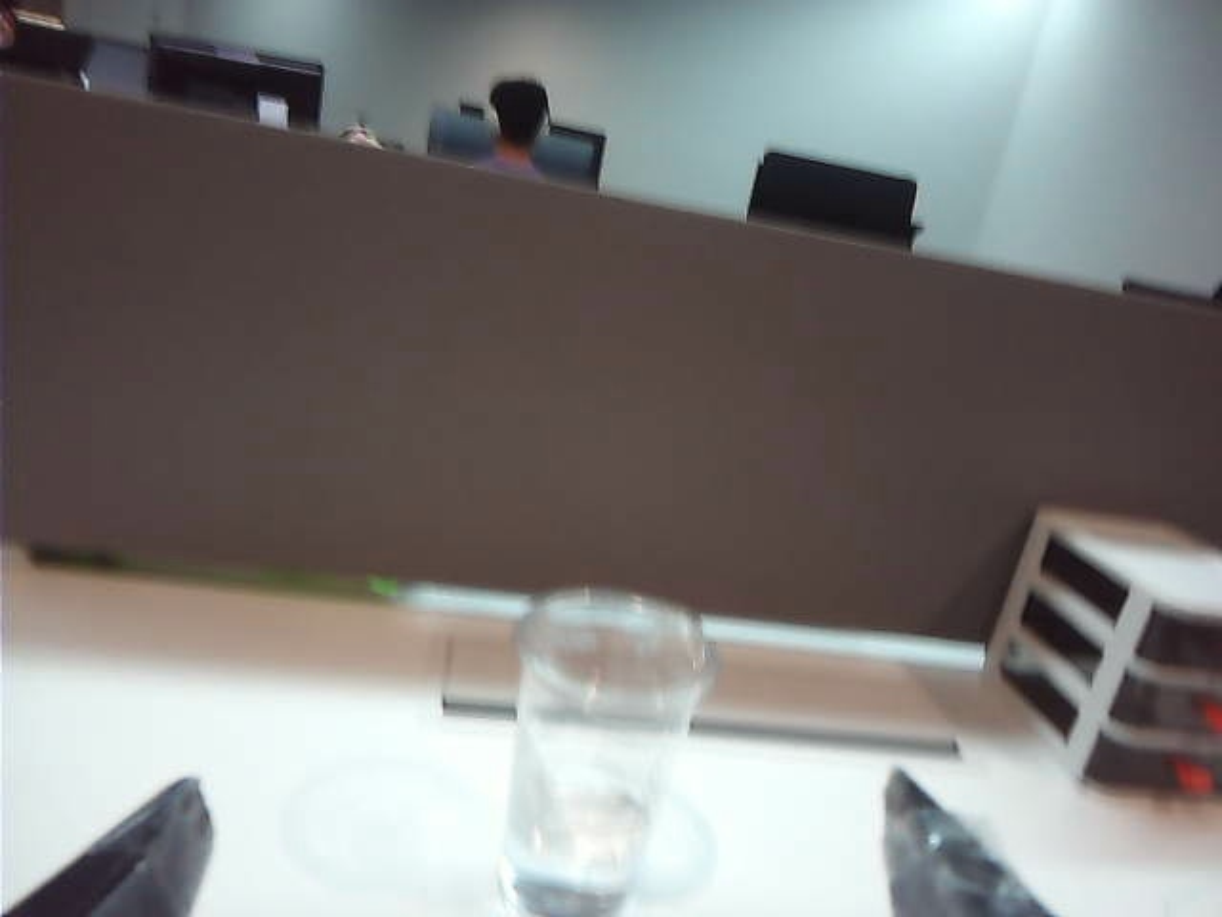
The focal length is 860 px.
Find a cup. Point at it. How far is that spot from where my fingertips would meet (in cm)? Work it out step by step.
Where the fingertips would meet: at (542, 808), depth ≈ 9.5 cm
Cup: at (600, 755), depth ≈ 37.6 cm
Forward = object depth - fingertip depth = 37.6 - 9.5 = 28.1 cm
Right of the fingertips ≈ -0.2 cm
Down from the fingertips ≈ 9.0 cm
Straight-line distance = sqrt(forward^2 + right^2 + down^2) = sqrt(28.1^2 + (-0.2)^2 + 9.0^2) = 29.5 cm
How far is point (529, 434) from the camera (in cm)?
64.2
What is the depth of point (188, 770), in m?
0.468
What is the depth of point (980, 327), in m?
0.655
